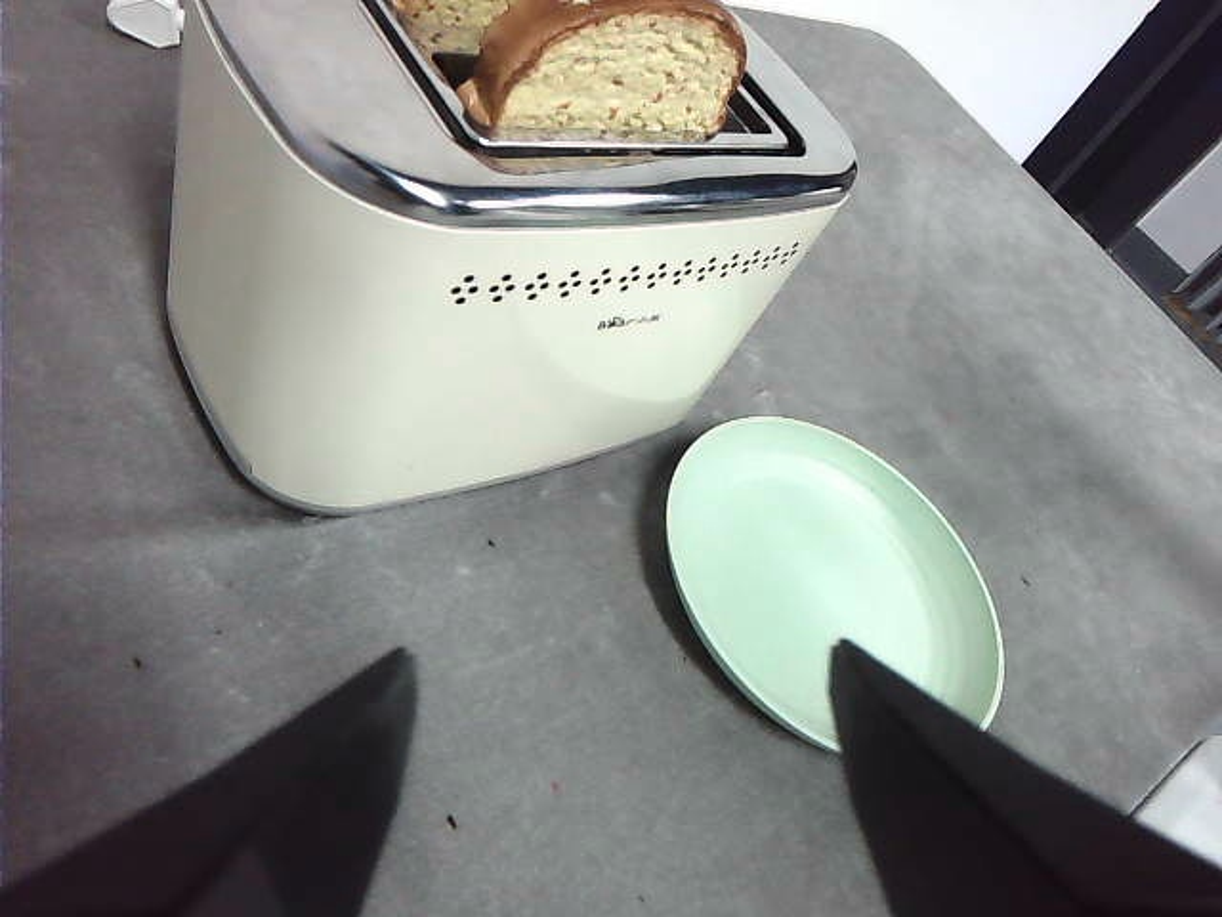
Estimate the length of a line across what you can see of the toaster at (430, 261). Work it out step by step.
Actual size: about 25.2 cm
Edge pixels: (172, 245), (782, 283)
Size in pixels = sqrt((782 - 172)^2 + (283 - 245)^2) = 611 px
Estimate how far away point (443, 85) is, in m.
0.272
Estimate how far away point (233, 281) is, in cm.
29.9
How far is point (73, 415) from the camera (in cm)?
35.5
